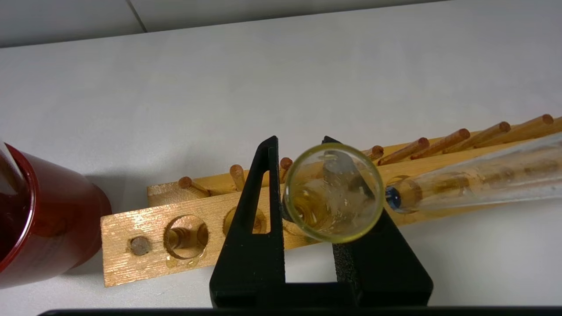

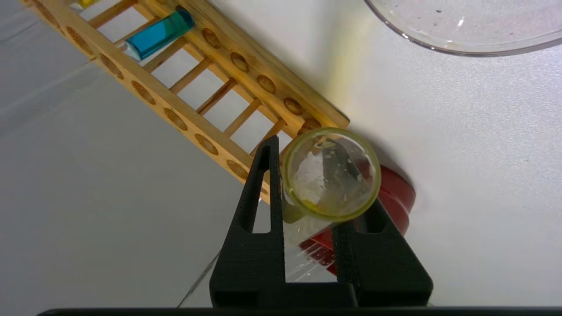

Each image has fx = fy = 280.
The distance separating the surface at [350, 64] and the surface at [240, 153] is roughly ten centimetres.
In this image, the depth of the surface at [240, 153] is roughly twenty centimetres.
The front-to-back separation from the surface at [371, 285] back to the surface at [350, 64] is twelve centimetres.
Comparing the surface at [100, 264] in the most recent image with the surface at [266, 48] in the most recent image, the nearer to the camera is the surface at [266, 48] in the most recent image.
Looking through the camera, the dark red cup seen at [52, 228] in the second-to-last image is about sixteen centimetres away.
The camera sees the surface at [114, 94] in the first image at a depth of twenty-six centimetres.
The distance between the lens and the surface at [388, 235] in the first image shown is eight centimetres.
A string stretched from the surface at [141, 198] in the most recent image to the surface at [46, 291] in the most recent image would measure fourteen centimetres.
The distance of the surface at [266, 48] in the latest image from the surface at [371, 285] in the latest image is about twenty centimetres.
